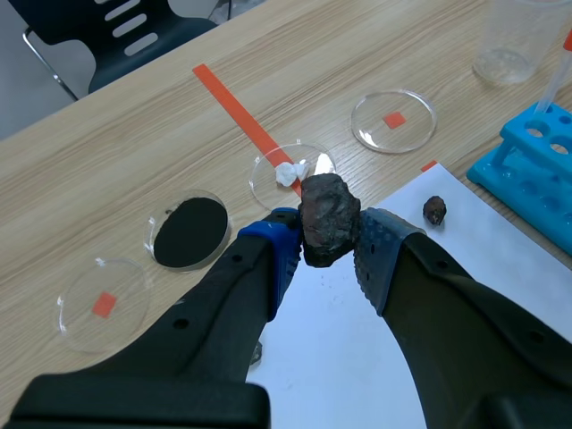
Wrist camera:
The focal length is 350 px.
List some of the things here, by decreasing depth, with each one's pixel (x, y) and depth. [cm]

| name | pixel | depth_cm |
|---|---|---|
| black chair | [122, 37] | 96.8 |
| clear glass petri dish | [395, 121] | 38.4 |
| clear glass petri dish | [270, 194] | 36.1 |
| white crumpled piece | [301, 170] | 35.6 |
| white crumpled piece | [286, 173] | 35.5 |
| clear glass petri dish | [187, 231] | 35.0 |
| black powder | [193, 231] | 34.9 |
| clear plastic cup | [517, 36] | 33.6 |
| clear glass petri dish | [102, 310] | 32.5 |
| blue test tube rack | [531, 170] | 30.8 |
| white paper sheet | [328, 361] | 27.8 |

